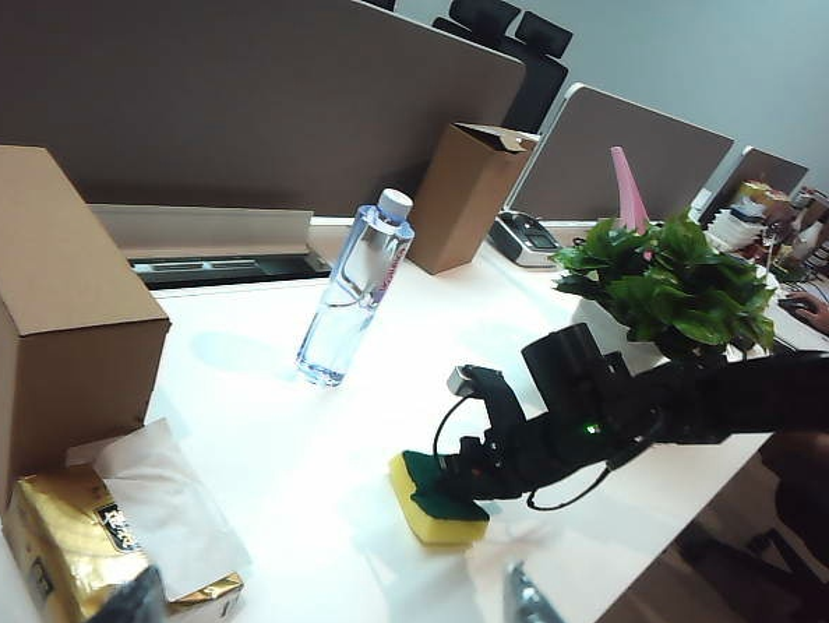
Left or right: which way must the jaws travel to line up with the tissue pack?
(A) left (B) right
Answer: A
